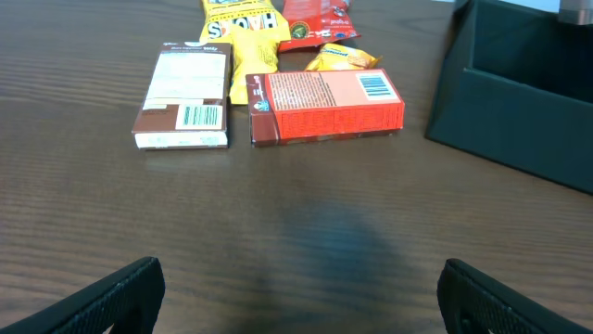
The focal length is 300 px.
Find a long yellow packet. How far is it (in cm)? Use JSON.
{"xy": [252, 14], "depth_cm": 38.1}
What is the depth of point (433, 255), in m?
0.227
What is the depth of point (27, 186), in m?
0.237
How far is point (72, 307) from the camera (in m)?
0.062
